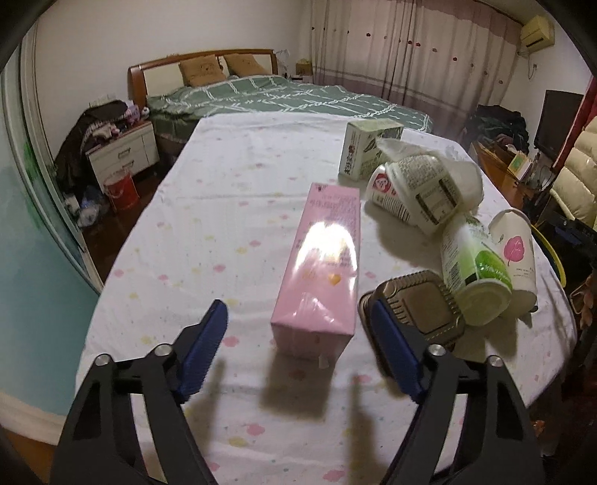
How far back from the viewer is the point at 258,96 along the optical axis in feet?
4.864

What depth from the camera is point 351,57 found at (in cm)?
226.8

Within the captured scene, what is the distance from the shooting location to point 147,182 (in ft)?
5.133

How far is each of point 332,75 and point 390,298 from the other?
347.8 centimetres

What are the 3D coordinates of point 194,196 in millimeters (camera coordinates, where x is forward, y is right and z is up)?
(241, -115, 56)

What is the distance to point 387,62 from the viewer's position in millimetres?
2069

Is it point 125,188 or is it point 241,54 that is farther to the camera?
point 241,54

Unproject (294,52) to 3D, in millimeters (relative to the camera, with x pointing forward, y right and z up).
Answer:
(2511, -19, 2884)

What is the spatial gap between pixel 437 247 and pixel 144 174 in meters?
2.035

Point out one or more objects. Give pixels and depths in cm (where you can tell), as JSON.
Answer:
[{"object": "paper cup", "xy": [517, 254]}, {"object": "green-white carton", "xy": [368, 147], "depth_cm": 25.6}, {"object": "table", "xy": [231, 209], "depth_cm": 22.7}]

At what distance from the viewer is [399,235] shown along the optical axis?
21.8 centimetres

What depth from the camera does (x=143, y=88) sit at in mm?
1290

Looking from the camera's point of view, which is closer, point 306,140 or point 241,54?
point 306,140

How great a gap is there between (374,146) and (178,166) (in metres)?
0.277

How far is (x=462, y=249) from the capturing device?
0.489 ft

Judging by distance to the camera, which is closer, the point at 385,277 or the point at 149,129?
the point at 385,277

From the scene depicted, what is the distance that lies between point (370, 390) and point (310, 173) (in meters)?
0.251

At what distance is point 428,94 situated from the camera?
204.5 cm
